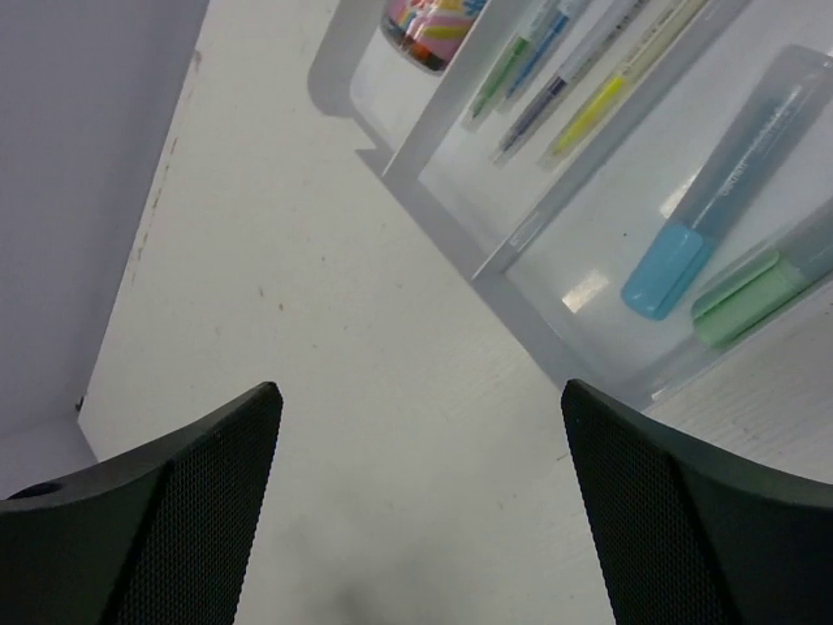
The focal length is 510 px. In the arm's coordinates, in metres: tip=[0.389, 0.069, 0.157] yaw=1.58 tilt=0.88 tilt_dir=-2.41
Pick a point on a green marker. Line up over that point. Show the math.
Green marker: pixel (776, 272)
Spot straight below the gripper: (604, 298)
Gap right in the image ≈ 0.072 m
Gap up in the image ≈ 0.022 m
Image right, in the arm's axes = (cos(yaw), sin(yaw)) = (cos(1.58), sin(1.58)) = (-0.009, 1.000)
Image up, in the arm's axes = (-sin(yaw), cos(yaw)) = (-1.000, -0.009)
Move = gap right × image right + gap up × image up = 0.072 × (-0.009, 1.000) + 0.022 × (-1.000, -0.009) = (-0.023, 0.072) m
New position = tip + move = (0.389, 0.069) + (-0.023, 0.072) = (0.366, 0.141) m
Distance to move = √((-0.023)² + 0.072²) = 0.076 m
Lined up to begin with (within 0.02 m)? 0.076 ≥ 0.02, so no
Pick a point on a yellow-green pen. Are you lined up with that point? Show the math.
Yellow-green pen: pixel (605, 91)
Spot straight below the gripper: (604, 298)
Gap right in the image ≈ -0.006 m
Gap up in the image ≈ 0.098 m
Image right, in the arm's axes = (cos(yaw), sin(yaw)) = (cos(1.58), sin(1.58)) = (-0.009, 1.000)
Image up, in the arm's axes = (-sin(yaw), cos(yaw)) = (-1.000, -0.009)
Move = gap right × image right + gap up × image up = -0.006 × (-0.009, 1.000) + 0.098 × (-1.000, -0.009) = (-0.098, -0.007) m
New position = tip + move = (0.389, 0.069) + (-0.098, -0.007) = (0.291, 0.062) m
Distance to move = √((-0.098)² + (-0.007)²) = 0.098 m
Lined up (within 0.02 m)? 0.098 ≥ 0.02, so no
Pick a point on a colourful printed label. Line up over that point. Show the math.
Colourful printed label: pixel (437, 25)
Spot straight below the gripper: (604, 298)
Gap right in the image ≈ -0.075 m
Gap up in the image ≈ 0.129 m
Image right, in the arm's axes = (cos(yaw), sin(yaw)) = (cos(1.58), sin(1.58)) = (-0.009, 1.000)
Image up, in the arm's axes = (-sin(yaw), cos(yaw)) = (-1.000, -0.009)
Move = gap right × image right + gap up × image up = -0.075 × (-0.009, 1.000) + 0.129 × (-1.000, -0.009) = (-0.128, -0.076) m
New position = tip + move = (0.389, 0.069) + (-0.128, -0.076) = (0.261, -0.007) m
Distance to move = √((-0.128)² + (-0.076)²) = 0.149 m
Lined up to begin with (within 0.02 m)? 0.149 ≥ 0.02, so no
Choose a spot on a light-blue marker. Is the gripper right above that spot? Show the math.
Light-blue marker: pixel (542, 48)
Spot straight below the gripper: (604, 298)
Gap right in the image ≈ -0.039 m
Gap up in the image ≈ 0.120 m
Image right, in the arm's axes = (cos(yaw), sin(yaw)) = (cos(1.58), sin(1.58)) = (-0.009, 1.000)
Image up, in the arm's axes = (-sin(yaw), cos(yaw)) = (-1.000, -0.009)
Move = gap right × image right + gap up × image up = -0.039 × (-0.009, 1.000) + 0.120 × (-1.000, -0.009) = (-0.120, -0.040) m
New position = tip + move = (0.389, 0.069) + (-0.120, -0.040) = (0.269, 0.029) m
Distance to move = √((-0.120)² + (-0.040)²) = 0.126 m
Lined up (within 0.02 m)? 0.126 ≥ 0.02, so no
